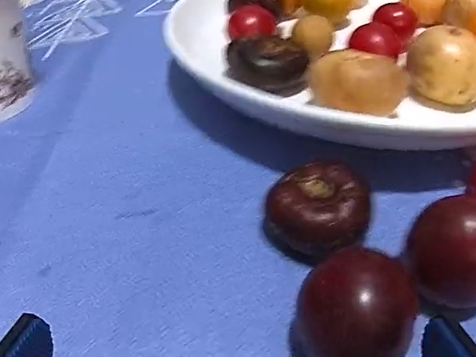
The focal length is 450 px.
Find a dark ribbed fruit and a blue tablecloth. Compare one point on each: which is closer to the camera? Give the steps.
Dark ribbed fruit: at (317, 208), depth ≈ 16.3 cm
Blue tablecloth: at (110, 223), depth ≈ 19.1 cm
Compare the depths: 16.3 < 19.1
Closer to the camera: dark ribbed fruit
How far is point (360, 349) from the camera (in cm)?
11.4
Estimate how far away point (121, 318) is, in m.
0.156
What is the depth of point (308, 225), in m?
0.159
